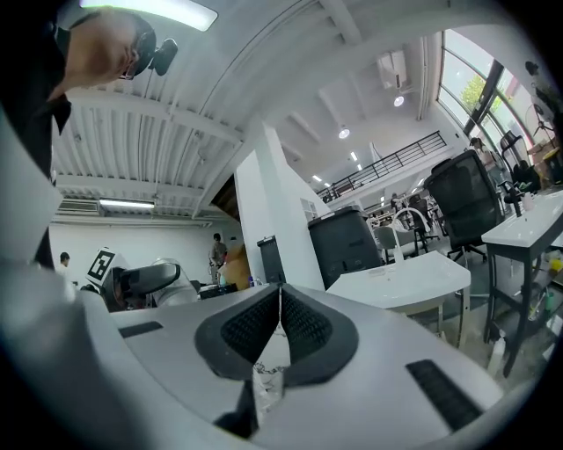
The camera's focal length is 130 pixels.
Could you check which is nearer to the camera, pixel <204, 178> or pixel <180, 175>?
pixel <180, 175>

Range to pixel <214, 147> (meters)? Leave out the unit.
1.81

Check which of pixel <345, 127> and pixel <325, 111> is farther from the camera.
pixel <345, 127>

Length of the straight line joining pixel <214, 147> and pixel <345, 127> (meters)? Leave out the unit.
5.81

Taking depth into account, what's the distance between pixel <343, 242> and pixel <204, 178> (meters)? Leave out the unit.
2.73

